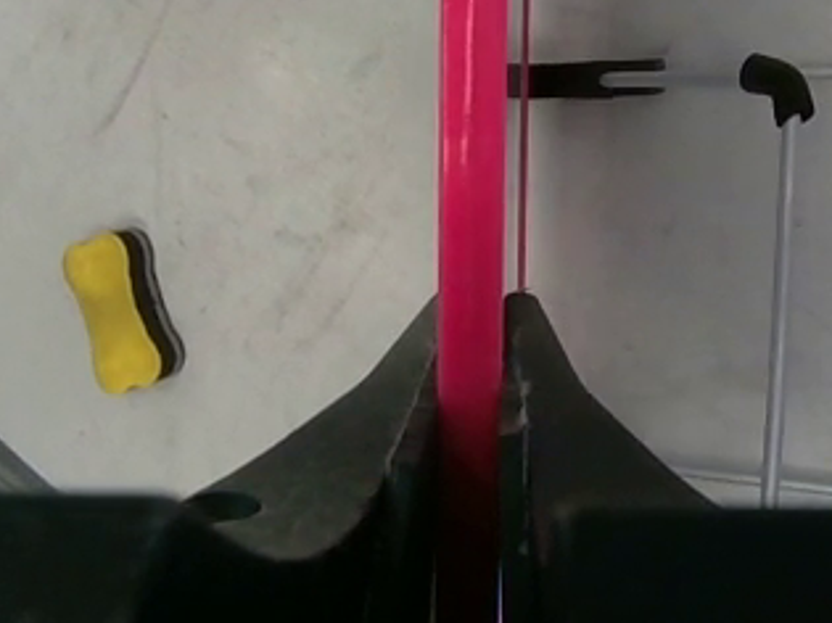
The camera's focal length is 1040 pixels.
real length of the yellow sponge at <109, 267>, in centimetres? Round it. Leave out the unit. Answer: 7
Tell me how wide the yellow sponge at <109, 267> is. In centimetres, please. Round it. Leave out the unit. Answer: 4
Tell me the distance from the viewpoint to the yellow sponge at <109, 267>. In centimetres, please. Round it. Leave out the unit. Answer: 46
